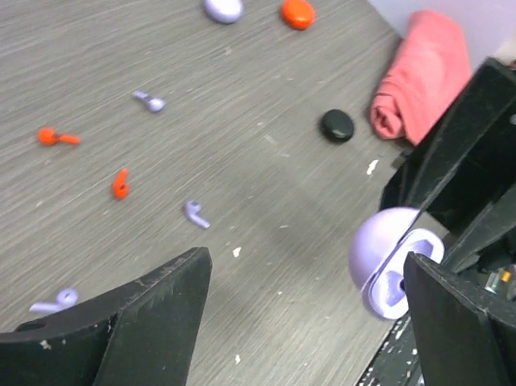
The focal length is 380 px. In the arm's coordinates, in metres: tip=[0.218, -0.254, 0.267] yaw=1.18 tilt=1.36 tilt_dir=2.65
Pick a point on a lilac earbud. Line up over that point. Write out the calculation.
Lilac earbud: pixel (68, 297)
Where the gripper would land: (195, 339)
Error right in the image: about -0.110 m
Error up in the image: about 0.025 m
Image right, in the arm's axes = (cos(yaw), sin(yaw)) = (cos(1.18), sin(1.18)) = (0.381, 0.925)
Image up, in the arm's axes = (-sin(yaw), cos(yaw)) = (-0.925, 0.381)
Move = error right * image right + error up * image up = -0.110 * (0.381, 0.925) + 0.025 * (-0.925, 0.381) = (-0.065, -0.092) m
Target = tip + move = (0.218, -0.254) + (-0.065, -0.092) = (0.153, -0.346) m
Length of the move = sqrt((-0.065)^2 + (-0.092)^2) = 0.113 m
Lined up to begin with (within 0.02 m)? 0.113 >= 0.02, so no
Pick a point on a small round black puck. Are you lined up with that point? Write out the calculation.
Small round black puck: pixel (335, 124)
Where the gripper would land: (195, 339)
Error right in the image: about 0.140 m
Error up in the image: about 0.280 m
Image right, in the arm's axes = (cos(yaw), sin(yaw)) = (cos(1.18), sin(1.18)) = (0.381, 0.925)
Image up, in the arm's axes = (-sin(yaw), cos(yaw)) = (-0.925, 0.381)
Move = error right * image right + error up * image up = 0.140 * (0.381, 0.925) + 0.280 * (-0.925, 0.381) = (-0.206, 0.236) m
Target = tip + move = (0.218, -0.254) + (-0.206, 0.236) = (0.012, -0.018) m
Length of the move = sqrt((-0.206)^2 + 0.236^2) = 0.313 m
Lined up (within 0.02 m)? 0.313 >= 0.02, so no
